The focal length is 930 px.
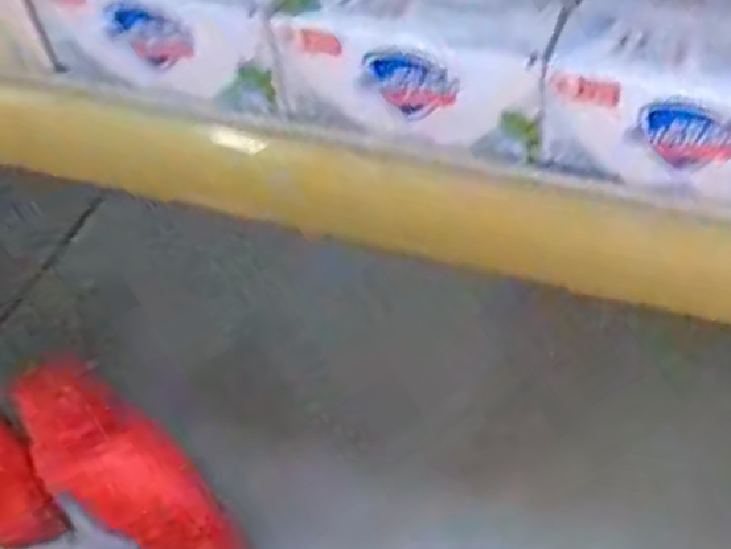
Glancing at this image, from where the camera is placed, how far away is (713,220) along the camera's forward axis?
309 mm

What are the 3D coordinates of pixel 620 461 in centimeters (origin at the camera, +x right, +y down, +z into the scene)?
(21.7, 15.9, 78.3)

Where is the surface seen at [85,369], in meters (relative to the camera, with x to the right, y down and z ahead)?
(-0.229, 0.077, 0.836)

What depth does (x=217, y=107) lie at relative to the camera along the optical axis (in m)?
0.36

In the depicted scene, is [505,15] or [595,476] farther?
[595,476]

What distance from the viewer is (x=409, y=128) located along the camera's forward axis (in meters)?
0.34

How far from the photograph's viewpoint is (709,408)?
75.5cm

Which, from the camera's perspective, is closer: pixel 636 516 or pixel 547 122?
pixel 547 122

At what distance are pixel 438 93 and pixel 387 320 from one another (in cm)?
46.5

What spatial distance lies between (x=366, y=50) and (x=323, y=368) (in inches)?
19.31

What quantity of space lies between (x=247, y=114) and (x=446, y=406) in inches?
19.48

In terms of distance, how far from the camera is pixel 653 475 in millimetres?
778

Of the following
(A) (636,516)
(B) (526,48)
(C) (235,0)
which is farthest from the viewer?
(A) (636,516)

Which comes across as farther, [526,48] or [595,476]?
[595,476]

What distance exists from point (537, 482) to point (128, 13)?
0.58 metres

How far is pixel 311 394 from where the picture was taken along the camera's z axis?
78.7cm

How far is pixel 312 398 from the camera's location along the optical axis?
2.586 feet

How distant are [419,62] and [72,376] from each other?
2.016 feet

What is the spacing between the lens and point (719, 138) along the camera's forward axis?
0.29 meters

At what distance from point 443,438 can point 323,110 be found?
1.668ft

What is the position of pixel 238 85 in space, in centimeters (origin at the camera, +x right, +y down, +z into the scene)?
(-4.6, -6.9, 34.9)

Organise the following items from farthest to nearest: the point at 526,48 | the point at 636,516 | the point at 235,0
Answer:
the point at 636,516 > the point at 235,0 > the point at 526,48

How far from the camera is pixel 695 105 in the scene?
0.28 meters
